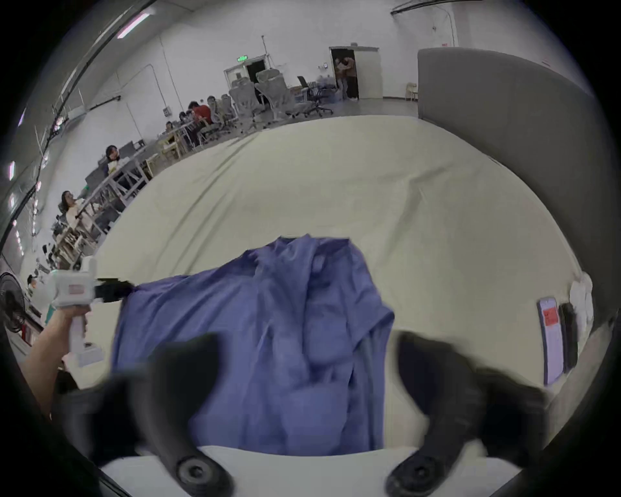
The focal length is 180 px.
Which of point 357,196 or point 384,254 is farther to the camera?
point 357,196

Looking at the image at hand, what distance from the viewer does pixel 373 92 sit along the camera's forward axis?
4259mm

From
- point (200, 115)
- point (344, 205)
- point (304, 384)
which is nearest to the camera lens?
point (304, 384)

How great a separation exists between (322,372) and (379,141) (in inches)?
28.05

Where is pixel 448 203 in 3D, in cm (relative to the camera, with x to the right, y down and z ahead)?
(30.2, -9.9, 32.2)

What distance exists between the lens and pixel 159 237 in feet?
1.413

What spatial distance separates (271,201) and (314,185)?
0.370 feet

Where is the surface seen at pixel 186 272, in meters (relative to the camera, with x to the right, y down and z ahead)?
(-0.256, 0.050, 0.324)

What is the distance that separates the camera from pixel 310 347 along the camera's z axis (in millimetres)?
205

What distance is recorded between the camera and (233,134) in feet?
11.662

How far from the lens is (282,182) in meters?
0.472

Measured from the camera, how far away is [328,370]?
0.605 feet

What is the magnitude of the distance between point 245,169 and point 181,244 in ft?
1.140

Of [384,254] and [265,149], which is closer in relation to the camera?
[384,254]

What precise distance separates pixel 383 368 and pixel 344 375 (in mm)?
46

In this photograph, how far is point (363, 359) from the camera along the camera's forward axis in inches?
7.42

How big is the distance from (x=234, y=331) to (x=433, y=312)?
0.277 meters

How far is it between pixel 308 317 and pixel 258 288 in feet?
0.286

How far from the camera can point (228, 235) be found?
37.1 cm

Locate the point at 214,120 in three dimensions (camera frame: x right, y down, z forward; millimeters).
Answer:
(-2410, -3237, 3474)

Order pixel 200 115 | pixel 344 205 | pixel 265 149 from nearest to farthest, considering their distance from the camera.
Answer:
pixel 344 205, pixel 265 149, pixel 200 115

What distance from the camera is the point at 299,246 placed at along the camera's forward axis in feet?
0.951
